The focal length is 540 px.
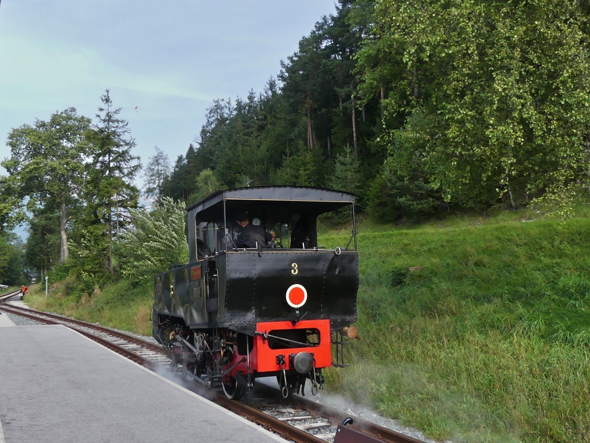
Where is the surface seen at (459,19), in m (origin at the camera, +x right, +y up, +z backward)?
(3.14, 3.85, -10.27)

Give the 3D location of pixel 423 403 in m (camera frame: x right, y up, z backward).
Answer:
(1.69, -2.39, -7.05)

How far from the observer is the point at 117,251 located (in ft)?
98.9

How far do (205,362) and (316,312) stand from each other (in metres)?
2.38

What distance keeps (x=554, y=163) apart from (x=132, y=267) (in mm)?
20324

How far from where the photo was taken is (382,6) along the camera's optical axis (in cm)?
1217

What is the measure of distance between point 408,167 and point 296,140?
3570 cm

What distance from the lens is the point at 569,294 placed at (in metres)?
10.2

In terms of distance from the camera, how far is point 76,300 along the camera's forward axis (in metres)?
32.5

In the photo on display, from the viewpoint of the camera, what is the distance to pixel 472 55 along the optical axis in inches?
404

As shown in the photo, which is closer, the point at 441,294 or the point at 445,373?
the point at 445,373

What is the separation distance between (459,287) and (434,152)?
3221 millimetres

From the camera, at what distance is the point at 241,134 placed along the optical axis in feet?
206

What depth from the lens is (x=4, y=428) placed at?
238 inches

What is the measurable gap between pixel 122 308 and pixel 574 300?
1931 cm

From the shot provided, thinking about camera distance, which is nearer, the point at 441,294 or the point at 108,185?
the point at 441,294

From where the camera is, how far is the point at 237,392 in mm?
8004

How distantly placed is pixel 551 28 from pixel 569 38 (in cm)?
51

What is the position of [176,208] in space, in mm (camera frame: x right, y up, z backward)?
(-5067, 550, -23093)

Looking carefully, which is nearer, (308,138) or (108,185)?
(108,185)

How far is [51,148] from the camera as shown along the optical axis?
42843 mm

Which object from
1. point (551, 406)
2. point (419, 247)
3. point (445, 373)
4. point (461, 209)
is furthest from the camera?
point (461, 209)

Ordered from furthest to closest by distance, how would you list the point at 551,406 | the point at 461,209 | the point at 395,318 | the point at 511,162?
the point at 461,209 → the point at 395,318 → the point at 511,162 → the point at 551,406
